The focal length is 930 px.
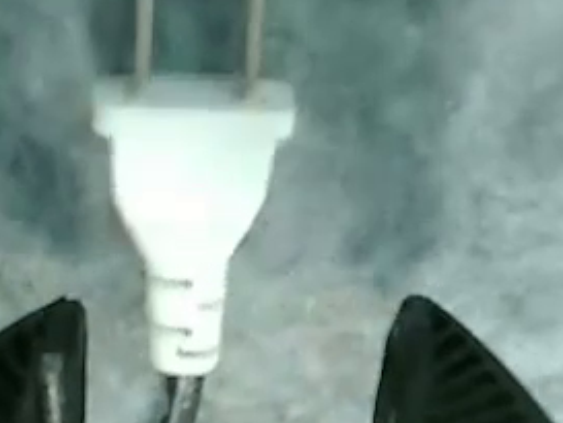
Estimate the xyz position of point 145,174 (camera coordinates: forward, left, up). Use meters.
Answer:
(0.105, 0.015, 0.004)

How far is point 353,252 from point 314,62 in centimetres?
2.8

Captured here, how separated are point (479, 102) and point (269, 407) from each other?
0.054 m

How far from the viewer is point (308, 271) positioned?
0.130m

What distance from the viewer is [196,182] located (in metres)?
0.107

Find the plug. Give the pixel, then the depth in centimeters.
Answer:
[184, 157], 10.5 centimeters

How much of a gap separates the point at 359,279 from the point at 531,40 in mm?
39

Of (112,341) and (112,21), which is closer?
(112,21)

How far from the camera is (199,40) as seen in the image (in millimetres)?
113

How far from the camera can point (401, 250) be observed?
13.0cm

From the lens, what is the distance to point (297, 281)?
13.1 centimetres

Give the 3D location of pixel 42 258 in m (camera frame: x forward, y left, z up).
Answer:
(0.125, 0.033, -0.007)

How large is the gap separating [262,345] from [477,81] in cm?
4.7

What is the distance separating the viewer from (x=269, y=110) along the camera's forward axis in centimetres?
10.6

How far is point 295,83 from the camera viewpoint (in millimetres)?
117

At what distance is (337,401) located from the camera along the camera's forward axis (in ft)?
0.463

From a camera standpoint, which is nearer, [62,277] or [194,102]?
[194,102]
